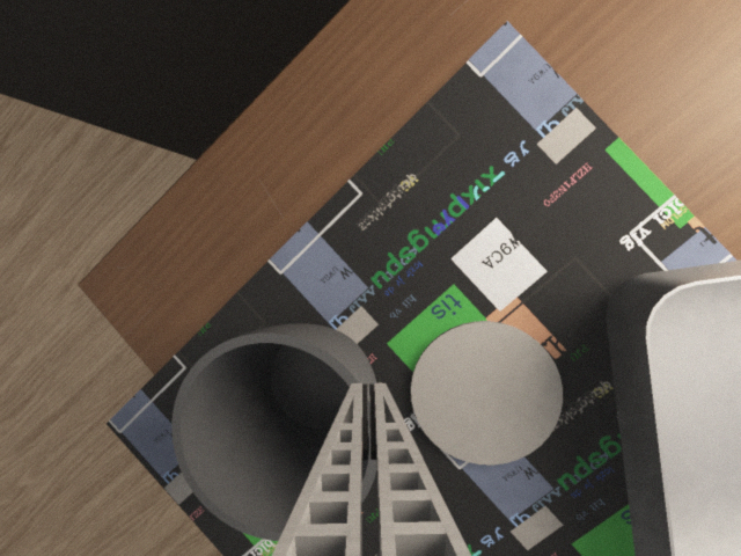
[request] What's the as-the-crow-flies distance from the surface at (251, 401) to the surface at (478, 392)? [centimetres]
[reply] 15.1 cm
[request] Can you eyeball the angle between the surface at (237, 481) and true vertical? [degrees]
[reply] 6 deg
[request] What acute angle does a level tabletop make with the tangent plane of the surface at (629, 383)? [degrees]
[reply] 90 deg
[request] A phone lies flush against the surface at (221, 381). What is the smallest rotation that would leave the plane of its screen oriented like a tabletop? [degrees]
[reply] 82 deg
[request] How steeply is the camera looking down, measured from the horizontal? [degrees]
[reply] 80 deg
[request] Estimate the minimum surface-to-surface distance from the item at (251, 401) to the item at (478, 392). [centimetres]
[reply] 2.5 cm
